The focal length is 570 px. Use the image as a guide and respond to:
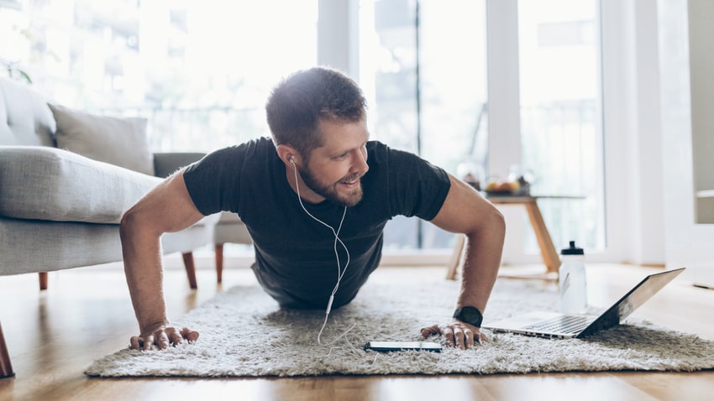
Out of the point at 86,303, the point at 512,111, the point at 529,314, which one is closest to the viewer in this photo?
the point at 529,314

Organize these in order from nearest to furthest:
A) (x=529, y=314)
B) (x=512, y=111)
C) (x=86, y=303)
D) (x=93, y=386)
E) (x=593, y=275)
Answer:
(x=93, y=386) < (x=529, y=314) < (x=86, y=303) < (x=593, y=275) < (x=512, y=111)

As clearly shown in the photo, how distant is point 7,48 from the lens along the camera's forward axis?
3137 millimetres

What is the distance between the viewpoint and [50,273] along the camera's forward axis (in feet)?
9.72

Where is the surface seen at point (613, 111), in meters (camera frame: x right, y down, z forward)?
(1.57, -0.54, 3.46)

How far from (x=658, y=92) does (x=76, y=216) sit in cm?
319

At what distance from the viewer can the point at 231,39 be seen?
11.7 feet

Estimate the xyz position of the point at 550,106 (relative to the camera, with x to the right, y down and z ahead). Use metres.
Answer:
(1.23, -0.60, 3.59)

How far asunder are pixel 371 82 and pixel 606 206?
1644mm

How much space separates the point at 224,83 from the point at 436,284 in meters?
2.04

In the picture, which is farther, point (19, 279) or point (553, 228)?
point (553, 228)

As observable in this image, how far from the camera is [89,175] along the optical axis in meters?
1.24

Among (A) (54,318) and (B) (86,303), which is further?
(B) (86,303)

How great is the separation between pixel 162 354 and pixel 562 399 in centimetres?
69

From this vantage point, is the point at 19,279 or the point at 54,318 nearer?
the point at 54,318

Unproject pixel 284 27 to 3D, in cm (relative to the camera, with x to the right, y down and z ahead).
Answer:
(-46, -109, 357)

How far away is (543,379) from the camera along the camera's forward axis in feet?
2.95

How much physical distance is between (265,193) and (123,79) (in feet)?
8.96

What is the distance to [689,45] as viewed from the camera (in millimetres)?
2295

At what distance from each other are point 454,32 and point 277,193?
2.68m

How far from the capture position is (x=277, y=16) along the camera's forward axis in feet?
11.7

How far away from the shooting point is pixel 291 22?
3.56 m

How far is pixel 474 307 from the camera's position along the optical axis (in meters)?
1.20
